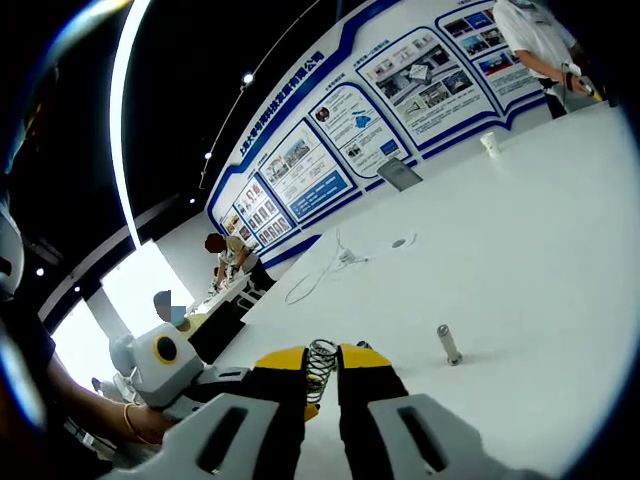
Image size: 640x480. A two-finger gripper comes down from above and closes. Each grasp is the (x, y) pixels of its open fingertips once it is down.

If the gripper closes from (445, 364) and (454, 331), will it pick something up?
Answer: Yes

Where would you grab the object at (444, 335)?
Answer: [[425, 347], [475, 343]]

